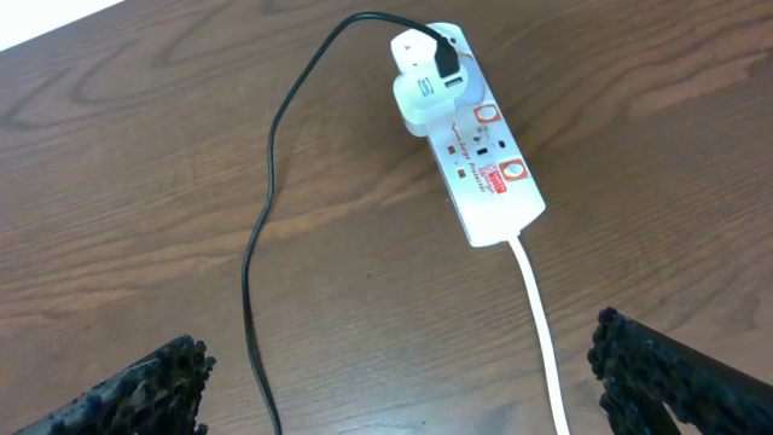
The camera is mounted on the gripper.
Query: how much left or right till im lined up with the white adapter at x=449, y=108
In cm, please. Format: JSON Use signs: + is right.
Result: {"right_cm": 5.0}
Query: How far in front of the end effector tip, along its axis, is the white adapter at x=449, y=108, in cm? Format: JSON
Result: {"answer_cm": 24.1}
